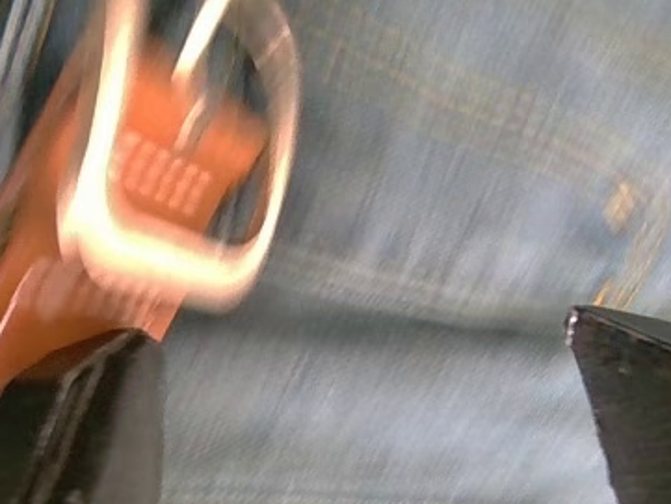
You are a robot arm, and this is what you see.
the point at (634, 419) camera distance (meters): 0.087
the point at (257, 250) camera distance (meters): 0.112
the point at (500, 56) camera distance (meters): 0.153
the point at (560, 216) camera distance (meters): 0.173
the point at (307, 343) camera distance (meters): 0.130
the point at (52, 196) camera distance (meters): 0.086
